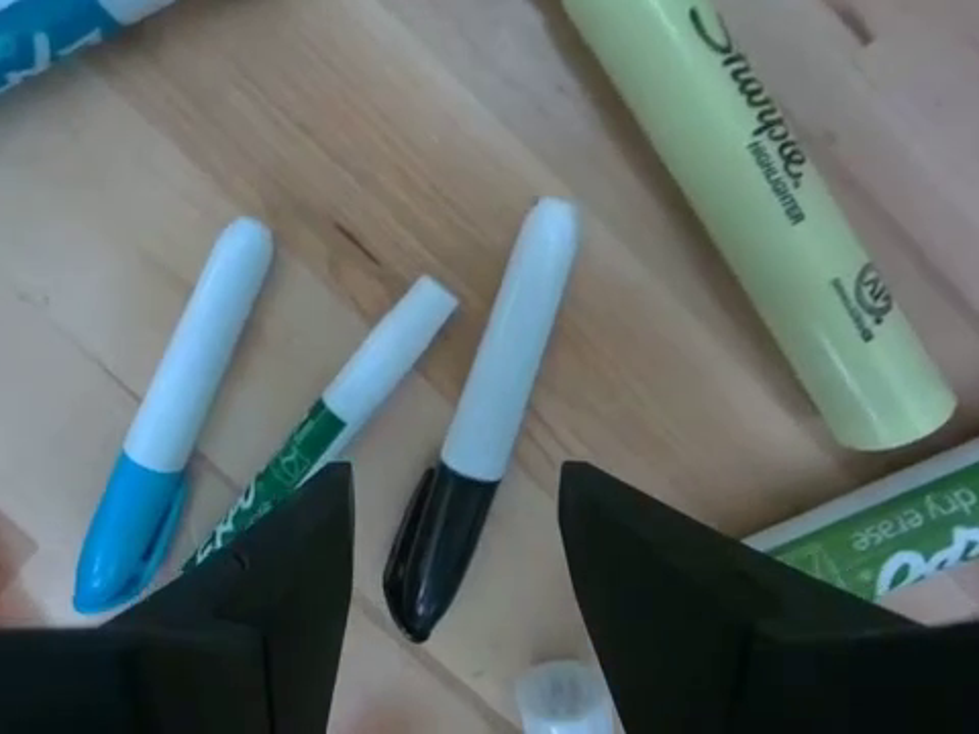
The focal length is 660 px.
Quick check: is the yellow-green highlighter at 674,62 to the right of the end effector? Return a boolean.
true
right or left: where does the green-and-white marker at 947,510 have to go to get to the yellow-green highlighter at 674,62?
left
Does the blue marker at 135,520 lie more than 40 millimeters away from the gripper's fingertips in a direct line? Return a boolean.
true
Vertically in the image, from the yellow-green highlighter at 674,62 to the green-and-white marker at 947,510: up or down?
down
